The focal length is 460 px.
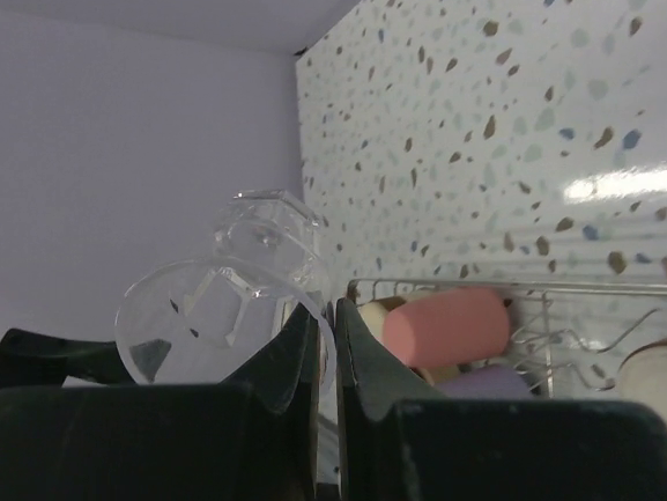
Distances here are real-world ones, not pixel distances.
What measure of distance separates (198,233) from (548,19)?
0.651 m

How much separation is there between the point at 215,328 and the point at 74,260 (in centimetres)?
71.7

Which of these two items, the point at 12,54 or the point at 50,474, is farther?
the point at 12,54

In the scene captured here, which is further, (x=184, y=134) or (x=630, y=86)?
(x=184, y=134)

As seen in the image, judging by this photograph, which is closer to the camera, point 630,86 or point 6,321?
point 630,86

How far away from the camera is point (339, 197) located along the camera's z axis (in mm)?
782

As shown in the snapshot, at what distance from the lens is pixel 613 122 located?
14.51 inches

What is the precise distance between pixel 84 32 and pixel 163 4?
0.159m

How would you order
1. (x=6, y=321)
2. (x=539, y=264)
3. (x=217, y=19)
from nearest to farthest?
(x=539, y=264)
(x=6, y=321)
(x=217, y=19)

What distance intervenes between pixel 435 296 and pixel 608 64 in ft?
0.808

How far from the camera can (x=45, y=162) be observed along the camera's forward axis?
73.4 centimetres

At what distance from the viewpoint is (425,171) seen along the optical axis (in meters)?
0.580

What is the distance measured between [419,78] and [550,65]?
0.192 meters

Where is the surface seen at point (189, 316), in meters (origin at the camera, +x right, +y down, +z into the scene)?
(-0.048, 0.022, 0.150)

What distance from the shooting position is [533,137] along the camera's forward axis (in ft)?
1.432

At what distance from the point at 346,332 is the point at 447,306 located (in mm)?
341

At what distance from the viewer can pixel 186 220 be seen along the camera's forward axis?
33.03 inches

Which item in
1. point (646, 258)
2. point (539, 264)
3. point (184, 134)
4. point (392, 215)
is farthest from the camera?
point (184, 134)

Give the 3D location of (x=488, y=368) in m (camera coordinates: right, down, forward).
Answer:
(0.152, 0.116, 0.445)

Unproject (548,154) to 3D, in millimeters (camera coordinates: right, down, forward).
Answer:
(201, -90, 423)

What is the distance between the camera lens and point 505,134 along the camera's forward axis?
1.528 ft

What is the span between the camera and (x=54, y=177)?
740mm

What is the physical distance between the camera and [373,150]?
67.7 cm
